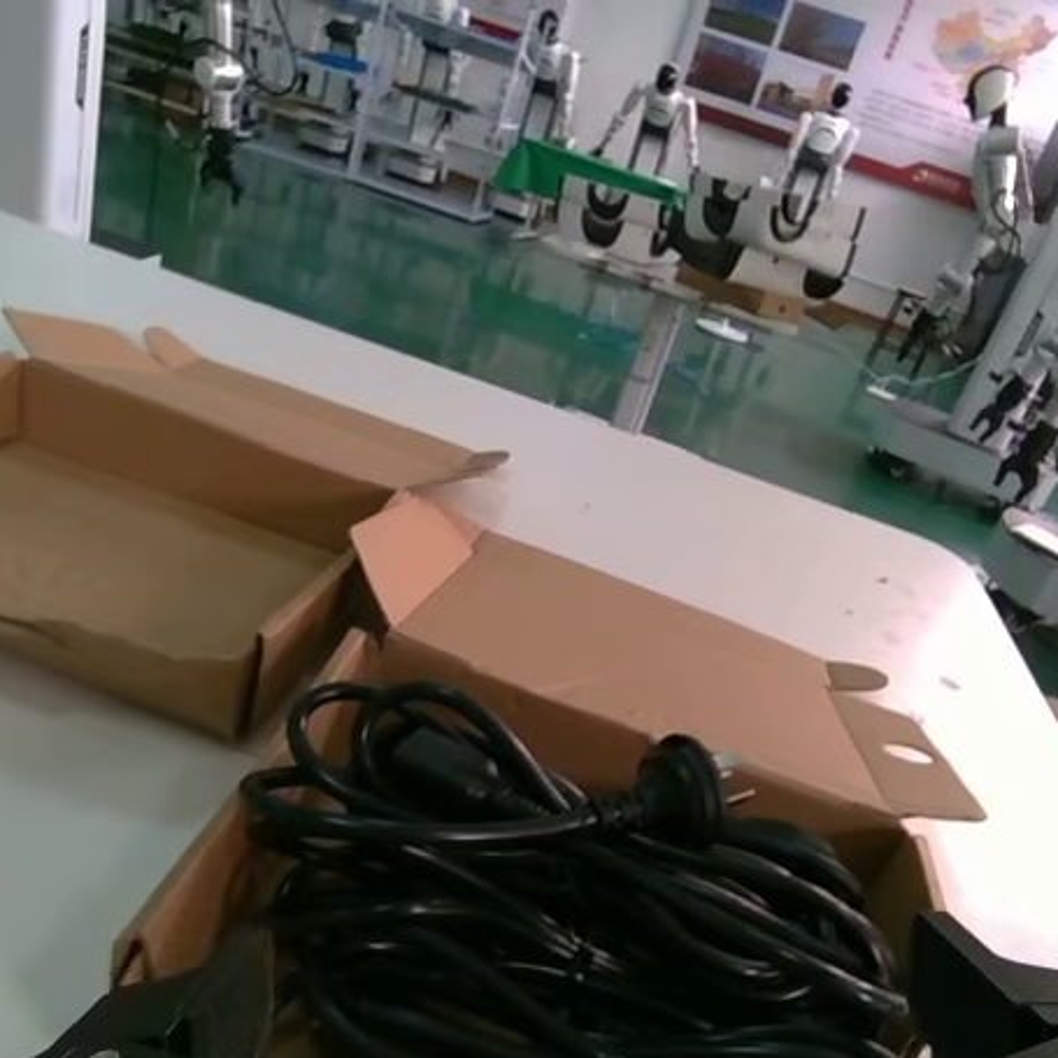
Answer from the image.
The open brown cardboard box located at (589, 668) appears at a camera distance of 16.8in.
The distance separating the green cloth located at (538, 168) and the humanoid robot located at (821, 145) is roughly 64.5in.
